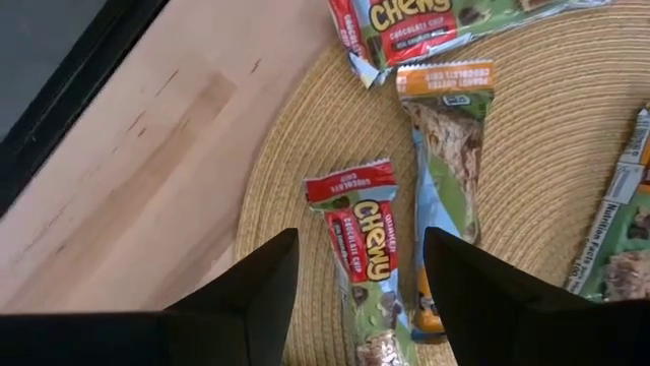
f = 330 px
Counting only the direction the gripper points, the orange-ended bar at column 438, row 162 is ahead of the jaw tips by 4 centimetres.
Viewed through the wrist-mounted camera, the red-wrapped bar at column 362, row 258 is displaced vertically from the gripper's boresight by 3 centimetres down.
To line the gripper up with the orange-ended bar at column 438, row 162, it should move 4 centimetres to the right and 1 centimetre up.
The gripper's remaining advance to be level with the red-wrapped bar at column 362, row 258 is 3 centimetres.
